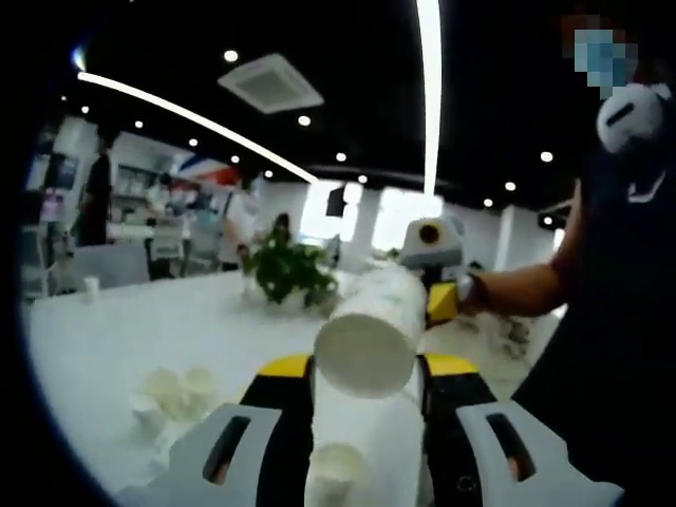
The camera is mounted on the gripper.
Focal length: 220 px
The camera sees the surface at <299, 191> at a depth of 5.55 meters.
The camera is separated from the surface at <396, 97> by 2.13 meters.
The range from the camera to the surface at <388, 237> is 5.27 meters.
